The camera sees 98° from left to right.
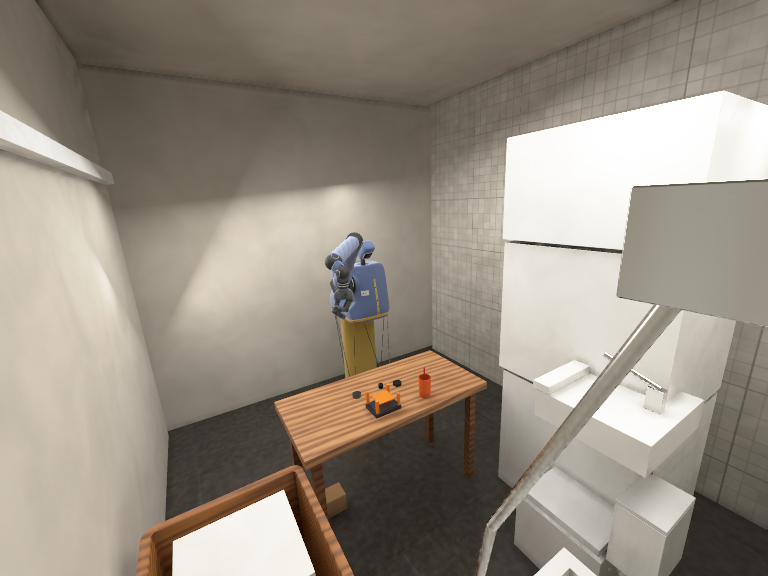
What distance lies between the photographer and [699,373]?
159.5 cm

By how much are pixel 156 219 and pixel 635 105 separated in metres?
3.590

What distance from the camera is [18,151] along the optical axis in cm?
104.8

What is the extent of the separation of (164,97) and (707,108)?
10.837 feet

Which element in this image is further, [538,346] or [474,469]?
[474,469]

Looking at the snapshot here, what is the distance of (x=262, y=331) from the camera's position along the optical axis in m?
3.357

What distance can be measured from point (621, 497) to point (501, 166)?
262.2cm

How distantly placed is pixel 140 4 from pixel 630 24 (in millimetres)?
2833

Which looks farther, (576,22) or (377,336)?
(377,336)

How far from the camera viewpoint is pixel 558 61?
250.1cm

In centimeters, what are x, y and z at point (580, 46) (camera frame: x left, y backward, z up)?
(-139.3, -235.7, 171.3)

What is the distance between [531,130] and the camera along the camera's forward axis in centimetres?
277.6

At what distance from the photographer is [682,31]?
6.230 ft

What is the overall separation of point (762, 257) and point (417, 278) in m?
4.079

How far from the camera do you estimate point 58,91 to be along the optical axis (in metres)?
1.712

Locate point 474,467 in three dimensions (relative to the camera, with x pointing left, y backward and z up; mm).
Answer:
(-682, -2506, -1354)

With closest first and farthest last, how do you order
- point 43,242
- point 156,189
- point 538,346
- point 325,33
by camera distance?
1. point 43,242
2. point 538,346
3. point 325,33
4. point 156,189

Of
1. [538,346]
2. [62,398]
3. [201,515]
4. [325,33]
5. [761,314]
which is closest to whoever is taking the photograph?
[761,314]

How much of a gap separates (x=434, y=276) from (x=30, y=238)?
3.613 meters

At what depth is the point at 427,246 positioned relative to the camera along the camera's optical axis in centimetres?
423.5

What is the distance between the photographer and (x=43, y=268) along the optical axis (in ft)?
3.682

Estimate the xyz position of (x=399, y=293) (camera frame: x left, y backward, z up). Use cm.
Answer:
(-19.4, -415.1, -6.9)
